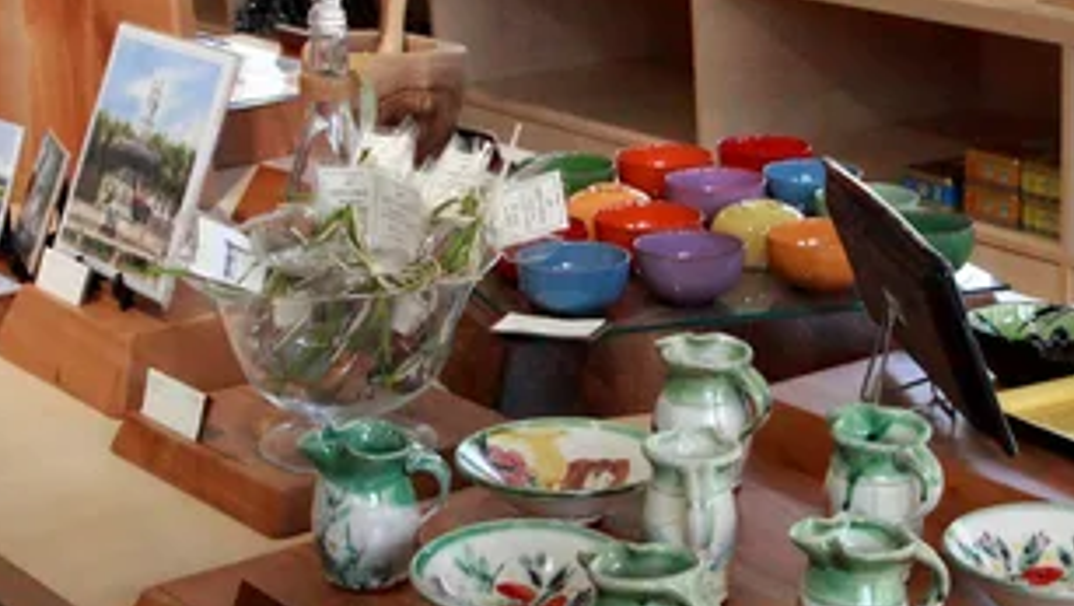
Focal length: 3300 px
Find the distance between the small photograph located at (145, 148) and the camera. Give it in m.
2.48 meters
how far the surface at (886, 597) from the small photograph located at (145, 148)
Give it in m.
0.91 meters
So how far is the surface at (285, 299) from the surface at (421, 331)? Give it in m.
0.10 meters
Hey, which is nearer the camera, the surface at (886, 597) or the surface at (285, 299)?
the surface at (886, 597)
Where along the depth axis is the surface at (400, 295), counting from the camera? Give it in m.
2.19 meters
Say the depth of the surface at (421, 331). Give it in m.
2.22 meters
